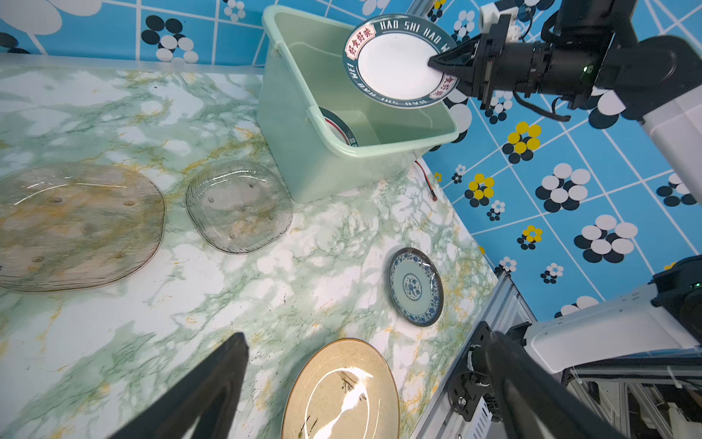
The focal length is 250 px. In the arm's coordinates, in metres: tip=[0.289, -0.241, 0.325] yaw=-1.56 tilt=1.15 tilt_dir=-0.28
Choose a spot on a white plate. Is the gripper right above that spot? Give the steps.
White plate: pixel (395, 61)
Spot straight below the gripper: (230, 373)
Gap right in the picture ≈ 0.094 m
Gap up in the picture ≈ 0.382 m
Picture right, in the arm's axes = (cos(yaw), sin(yaw)) = (cos(-1.56), sin(-1.56)) = (0.011, -1.000)
Picture up, in the arm's axes = (-sin(yaw), cos(yaw)) = (1.000, 0.011)
Move = gap right * picture right + gap up * picture up = 0.094 * (0.011, -1.000) + 0.382 * (1.000, 0.011) = (0.383, -0.090) m
Target = tip + move = (0.289, -0.241) + (0.383, -0.090) = (0.672, -0.331) m
Length of the move = sqrt(0.383^2 + (-0.090)^2) = 0.393 m
Lined up (within 0.02 m)? 0.393 >= 0.02, so no
